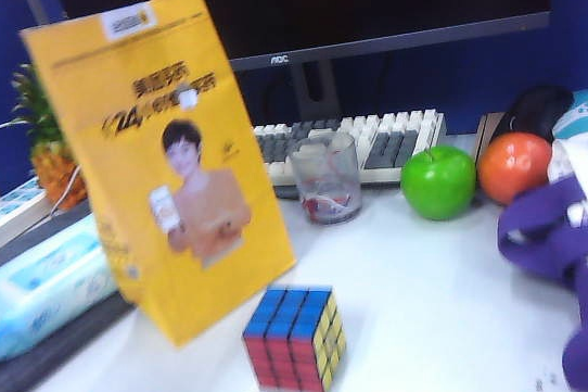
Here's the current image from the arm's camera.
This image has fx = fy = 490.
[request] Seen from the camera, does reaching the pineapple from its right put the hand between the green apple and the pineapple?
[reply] Yes.
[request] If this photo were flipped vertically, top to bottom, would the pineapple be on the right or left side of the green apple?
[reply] Left.
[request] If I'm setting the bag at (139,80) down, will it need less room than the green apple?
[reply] No.
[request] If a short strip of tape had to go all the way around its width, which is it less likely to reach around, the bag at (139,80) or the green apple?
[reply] The bag.
